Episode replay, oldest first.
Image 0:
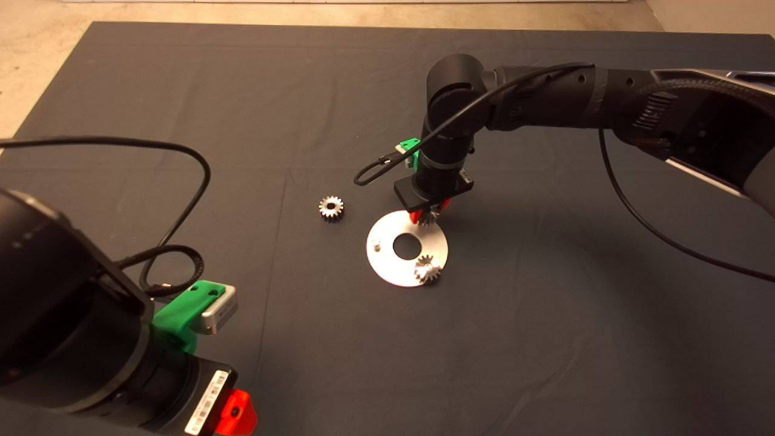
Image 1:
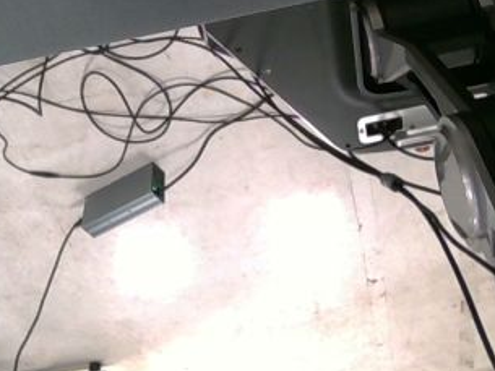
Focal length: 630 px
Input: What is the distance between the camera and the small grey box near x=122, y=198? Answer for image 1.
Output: About 4.3 ft.
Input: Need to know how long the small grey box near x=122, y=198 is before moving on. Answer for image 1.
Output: About 0.7 ft.
